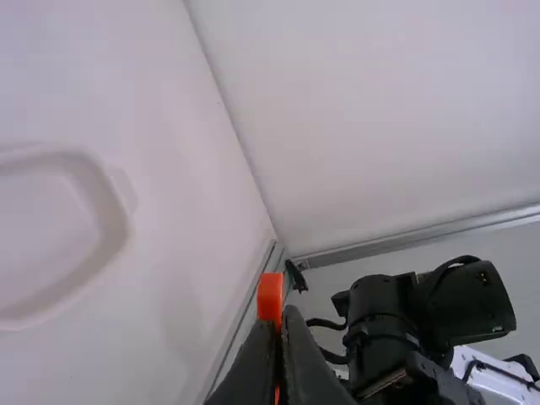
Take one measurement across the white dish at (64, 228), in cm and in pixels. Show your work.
Real size ≈ 16.5 cm
Opposite edges: (64, 150), (64, 307)
Size in pixels = 307 − 150 = 157 px
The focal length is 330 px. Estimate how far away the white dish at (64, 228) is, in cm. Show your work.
Depth = focal length × real size ÷ size in pixels = 330 × 16.5 ÷ 157 = 34.7 cm
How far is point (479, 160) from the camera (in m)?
0.82
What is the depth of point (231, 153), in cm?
86.1
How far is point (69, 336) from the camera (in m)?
0.34
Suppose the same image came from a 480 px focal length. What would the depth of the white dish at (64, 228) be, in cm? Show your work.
Depth = focal length × real size ÷ size in pixels = 480 × 16.5 ÷ 157 = 50.4 cm
